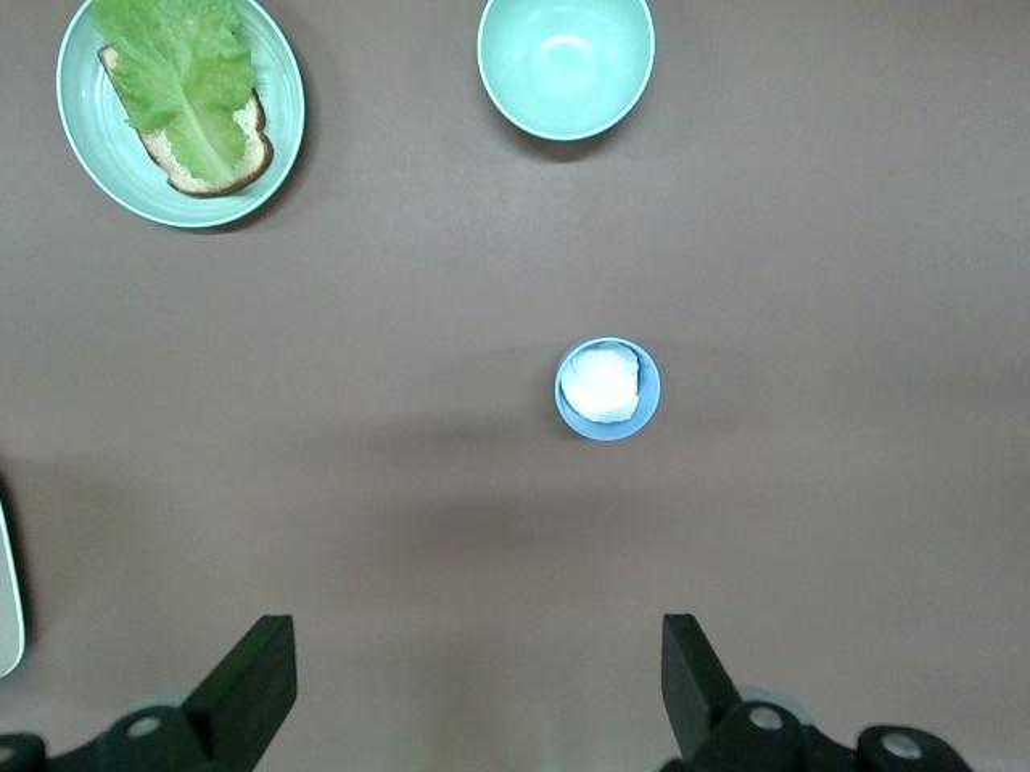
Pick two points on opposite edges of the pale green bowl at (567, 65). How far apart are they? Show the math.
True size ~ 13.2 cm
Edges: (480, 69), (650, 69)
Apparent size = 650 - 480 = 170 px
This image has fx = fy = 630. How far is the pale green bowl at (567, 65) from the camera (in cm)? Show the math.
Distance from the camera = focal length * true size / apparent size = 630 * 13.2 / 170 = 48.9 cm
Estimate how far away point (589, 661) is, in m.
0.621
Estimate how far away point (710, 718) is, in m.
0.113
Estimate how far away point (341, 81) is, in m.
0.524
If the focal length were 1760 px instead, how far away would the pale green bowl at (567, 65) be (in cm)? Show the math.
Distance from the camera = focal length * true size / apparent size = 1760 * 13.2 / 170 = 136.7 cm
